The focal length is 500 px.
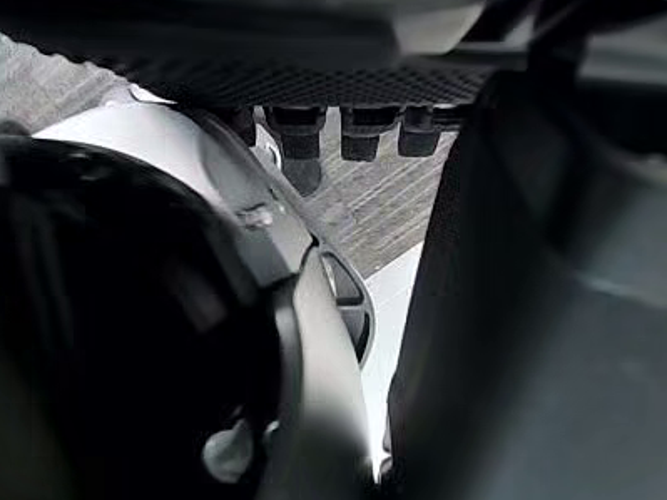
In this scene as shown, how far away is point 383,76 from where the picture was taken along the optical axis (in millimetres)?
72

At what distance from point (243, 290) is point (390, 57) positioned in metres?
0.041

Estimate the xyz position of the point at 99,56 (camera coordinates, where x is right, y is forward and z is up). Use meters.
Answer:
(-0.034, 0.071, 0.028)

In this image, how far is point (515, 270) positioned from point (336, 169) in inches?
22.76

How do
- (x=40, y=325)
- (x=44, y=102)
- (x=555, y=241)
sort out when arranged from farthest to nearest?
1. (x=44, y=102)
2. (x=40, y=325)
3. (x=555, y=241)

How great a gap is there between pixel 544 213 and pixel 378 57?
0.031 m

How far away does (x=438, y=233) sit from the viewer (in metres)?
0.070

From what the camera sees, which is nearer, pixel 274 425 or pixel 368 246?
pixel 274 425

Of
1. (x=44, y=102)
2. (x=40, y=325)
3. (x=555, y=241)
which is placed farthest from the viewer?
(x=44, y=102)

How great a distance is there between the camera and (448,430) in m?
0.062

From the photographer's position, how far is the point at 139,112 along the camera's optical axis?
0.111 metres

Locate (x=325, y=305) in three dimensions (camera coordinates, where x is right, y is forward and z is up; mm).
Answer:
(-1, 84, -9)

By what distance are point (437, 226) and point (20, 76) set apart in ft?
1.994

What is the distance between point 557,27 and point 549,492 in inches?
2.02

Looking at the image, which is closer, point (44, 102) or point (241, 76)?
point (241, 76)

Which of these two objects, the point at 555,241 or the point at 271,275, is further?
the point at 271,275

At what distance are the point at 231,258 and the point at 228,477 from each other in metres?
0.033

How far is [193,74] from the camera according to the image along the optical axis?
78 millimetres

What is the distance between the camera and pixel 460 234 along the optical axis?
61mm

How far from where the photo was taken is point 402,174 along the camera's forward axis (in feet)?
2.100

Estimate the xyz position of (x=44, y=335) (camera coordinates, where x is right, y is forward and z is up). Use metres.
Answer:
(-0.043, 0.073, -0.013)

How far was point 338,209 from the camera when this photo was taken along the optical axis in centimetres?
63.6

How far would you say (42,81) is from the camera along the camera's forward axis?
0.535m
